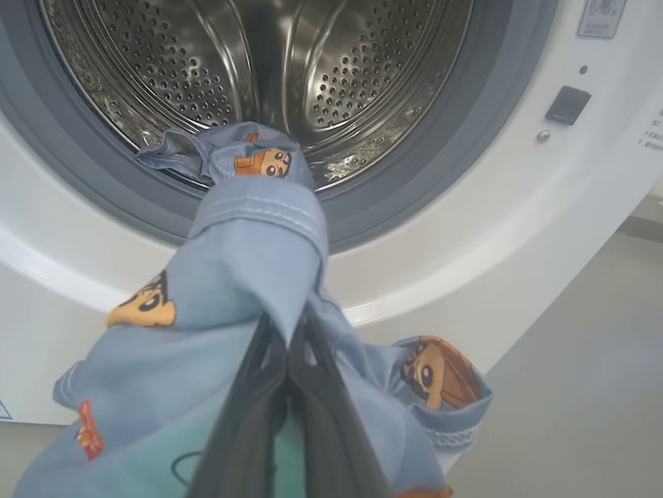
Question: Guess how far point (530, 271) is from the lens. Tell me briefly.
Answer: That's 31.4cm.

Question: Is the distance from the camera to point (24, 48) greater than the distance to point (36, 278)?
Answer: no

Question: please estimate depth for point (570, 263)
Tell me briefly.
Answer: The camera is 31.2cm from point (570, 263).

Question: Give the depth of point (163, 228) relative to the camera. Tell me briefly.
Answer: Roughly 28.8cm from the viewpoint.

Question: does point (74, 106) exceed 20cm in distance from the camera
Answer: yes

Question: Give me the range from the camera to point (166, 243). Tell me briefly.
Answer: About 29.3cm from the camera.

